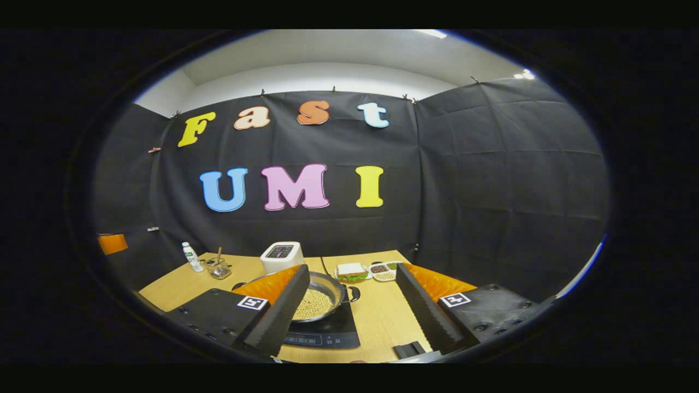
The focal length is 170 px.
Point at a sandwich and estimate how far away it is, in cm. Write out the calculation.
Position in the image: (353, 273)
Endpoints: (336, 274), (368, 272)
Apparent span = sqrt((368 - 336)**2 + (274 - 272)**2) = 32 px
Real span ~ 11.0 cm
Distance from the camera = focal length * real span / apparent span = 170 * 11.0 / 32 = 58.4 cm
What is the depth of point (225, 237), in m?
0.765
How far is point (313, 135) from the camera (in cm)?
78.2
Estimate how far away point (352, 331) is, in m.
0.264
